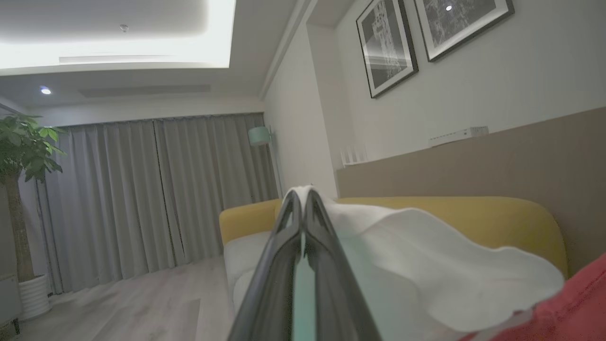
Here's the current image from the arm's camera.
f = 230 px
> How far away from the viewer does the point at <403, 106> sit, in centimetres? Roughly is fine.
146 centimetres
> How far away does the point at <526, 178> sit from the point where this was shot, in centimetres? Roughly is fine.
72 centimetres
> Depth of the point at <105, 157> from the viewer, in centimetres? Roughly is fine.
290 centimetres
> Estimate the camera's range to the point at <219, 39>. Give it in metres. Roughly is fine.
2.29 metres
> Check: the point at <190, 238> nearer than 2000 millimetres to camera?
no
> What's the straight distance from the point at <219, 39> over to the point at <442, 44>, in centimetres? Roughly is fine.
207 centimetres
